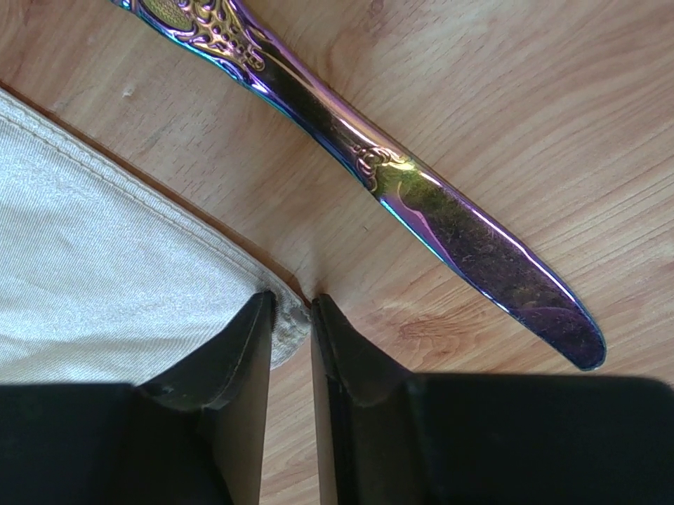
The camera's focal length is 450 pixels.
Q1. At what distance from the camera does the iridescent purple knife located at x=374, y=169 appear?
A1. 0.117 meters

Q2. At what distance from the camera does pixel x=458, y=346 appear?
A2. 0.169 meters

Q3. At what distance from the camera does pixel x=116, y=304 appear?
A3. 0.148 meters

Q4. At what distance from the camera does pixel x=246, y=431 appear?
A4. 0.072 meters

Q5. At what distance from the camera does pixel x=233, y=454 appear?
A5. 0.060 meters

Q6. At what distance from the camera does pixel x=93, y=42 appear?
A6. 0.096 meters

